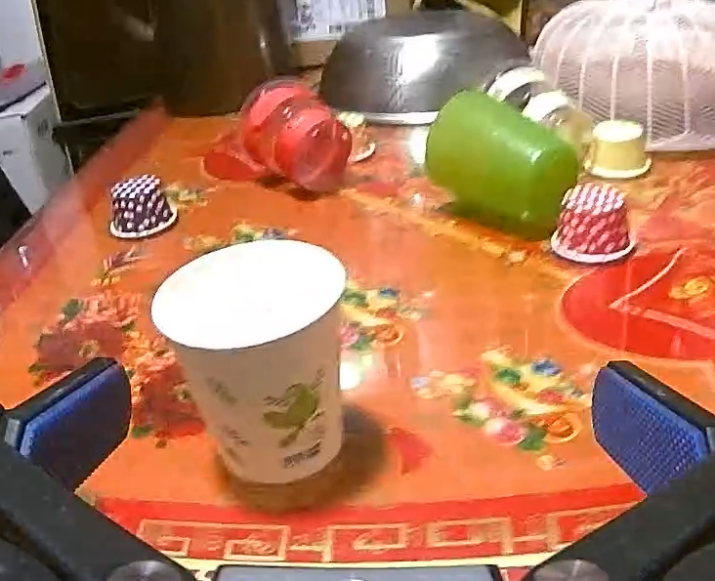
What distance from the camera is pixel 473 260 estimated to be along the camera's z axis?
0.429 meters

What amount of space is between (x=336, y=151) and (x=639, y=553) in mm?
476

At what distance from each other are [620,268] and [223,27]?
50.1 centimetres

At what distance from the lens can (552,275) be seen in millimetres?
402

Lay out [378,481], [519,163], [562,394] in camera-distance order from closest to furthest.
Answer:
[378,481]
[562,394]
[519,163]

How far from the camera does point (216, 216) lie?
1.716 feet

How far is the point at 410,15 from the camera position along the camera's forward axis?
29.08 inches

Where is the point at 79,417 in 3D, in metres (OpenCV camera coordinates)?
(-0.044, 0.021, 0.109)

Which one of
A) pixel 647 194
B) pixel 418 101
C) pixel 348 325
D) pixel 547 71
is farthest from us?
pixel 418 101

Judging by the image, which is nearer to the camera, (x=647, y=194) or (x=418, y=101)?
(x=647, y=194)

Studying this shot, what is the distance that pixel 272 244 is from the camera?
29.0 cm

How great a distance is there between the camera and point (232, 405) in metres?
0.255

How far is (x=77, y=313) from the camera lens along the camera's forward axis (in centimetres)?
42.3

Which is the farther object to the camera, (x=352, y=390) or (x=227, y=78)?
(x=227, y=78)

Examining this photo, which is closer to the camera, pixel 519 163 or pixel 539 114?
pixel 519 163

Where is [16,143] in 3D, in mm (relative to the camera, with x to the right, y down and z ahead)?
(-673, -274, 1299)

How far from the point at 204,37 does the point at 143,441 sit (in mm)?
520

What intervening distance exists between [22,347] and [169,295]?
7.22 inches

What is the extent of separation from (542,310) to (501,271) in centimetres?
4.5

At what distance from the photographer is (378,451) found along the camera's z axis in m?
0.304

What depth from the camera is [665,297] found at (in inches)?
14.54

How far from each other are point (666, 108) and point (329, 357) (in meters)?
0.377

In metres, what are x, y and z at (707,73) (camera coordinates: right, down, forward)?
(0.268, -0.158, 0.491)
